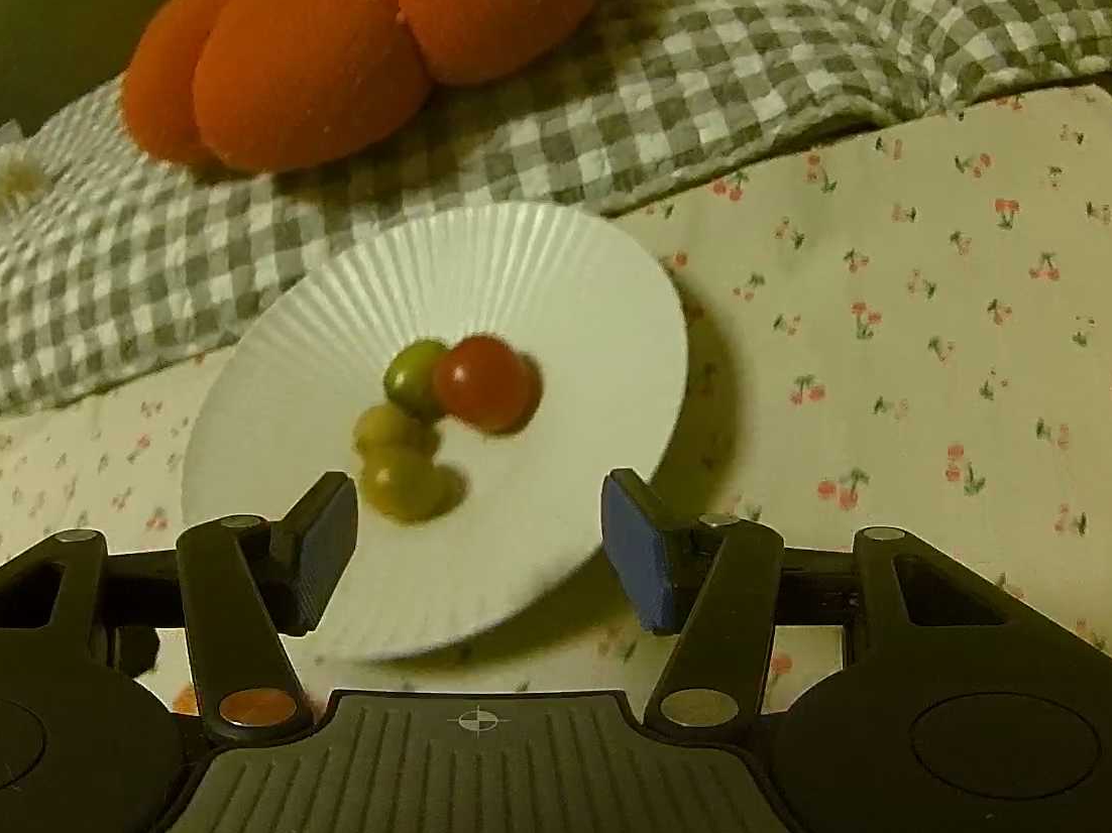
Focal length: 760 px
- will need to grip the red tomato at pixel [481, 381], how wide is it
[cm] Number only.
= 4
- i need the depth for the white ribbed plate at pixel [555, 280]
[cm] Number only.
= 31
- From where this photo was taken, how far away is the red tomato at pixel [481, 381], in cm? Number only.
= 28
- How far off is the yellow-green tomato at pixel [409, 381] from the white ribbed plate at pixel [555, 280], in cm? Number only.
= 7
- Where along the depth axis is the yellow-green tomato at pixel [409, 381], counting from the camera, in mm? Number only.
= 303
